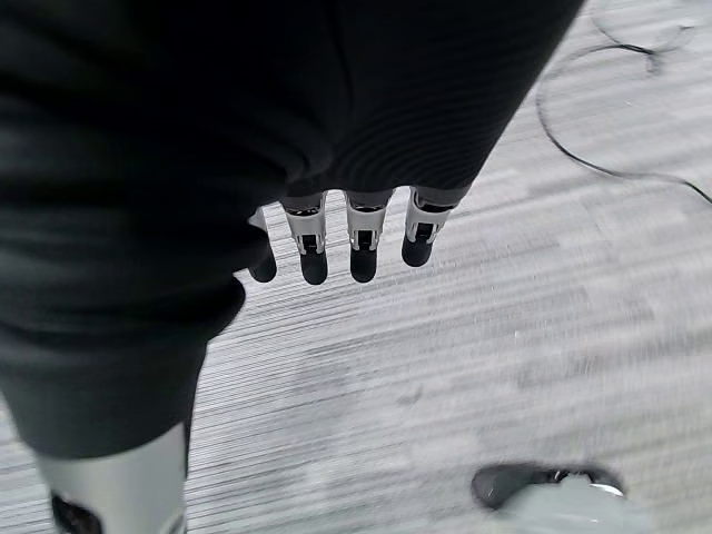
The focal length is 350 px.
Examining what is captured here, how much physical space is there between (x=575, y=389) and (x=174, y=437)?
638 mm

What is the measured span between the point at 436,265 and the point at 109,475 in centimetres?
63.9

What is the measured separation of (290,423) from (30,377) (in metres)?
0.574

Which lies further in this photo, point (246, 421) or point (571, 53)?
point (571, 53)

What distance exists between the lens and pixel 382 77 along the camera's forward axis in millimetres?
61

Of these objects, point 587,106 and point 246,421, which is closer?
point 246,421

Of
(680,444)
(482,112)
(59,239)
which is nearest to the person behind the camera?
(59,239)

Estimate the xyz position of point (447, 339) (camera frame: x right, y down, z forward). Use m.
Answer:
(0.188, 0.095, 0.603)

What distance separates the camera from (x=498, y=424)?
54.7 cm

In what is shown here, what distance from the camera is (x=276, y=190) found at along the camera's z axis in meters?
0.067

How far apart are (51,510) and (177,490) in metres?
0.024

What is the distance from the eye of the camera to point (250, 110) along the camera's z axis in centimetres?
5.1

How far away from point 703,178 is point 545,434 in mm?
583

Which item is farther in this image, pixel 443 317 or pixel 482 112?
pixel 443 317

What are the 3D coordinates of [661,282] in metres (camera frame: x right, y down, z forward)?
(0.549, -0.004, 0.594)

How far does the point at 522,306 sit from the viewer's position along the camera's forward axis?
60.9 centimetres

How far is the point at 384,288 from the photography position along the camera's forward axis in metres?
0.652

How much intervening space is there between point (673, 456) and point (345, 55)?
71.2cm

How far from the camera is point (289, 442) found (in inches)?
22.66

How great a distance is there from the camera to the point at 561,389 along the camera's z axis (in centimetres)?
55.3

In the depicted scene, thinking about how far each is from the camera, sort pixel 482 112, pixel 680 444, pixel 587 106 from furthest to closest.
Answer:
pixel 587 106
pixel 680 444
pixel 482 112

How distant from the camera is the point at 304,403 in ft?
1.952

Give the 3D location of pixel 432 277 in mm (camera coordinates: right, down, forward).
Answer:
(174, -13, 650)
